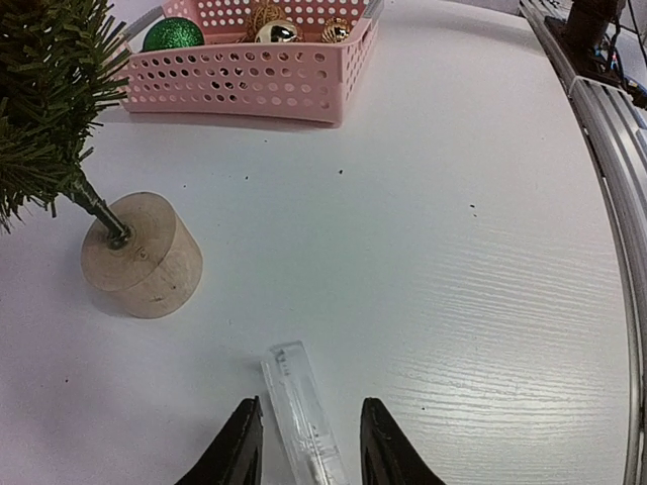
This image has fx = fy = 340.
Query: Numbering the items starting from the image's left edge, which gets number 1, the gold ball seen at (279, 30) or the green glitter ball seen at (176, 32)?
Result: the green glitter ball
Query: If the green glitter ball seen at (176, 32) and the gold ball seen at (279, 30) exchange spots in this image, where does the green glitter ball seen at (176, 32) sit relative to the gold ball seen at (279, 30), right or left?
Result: right
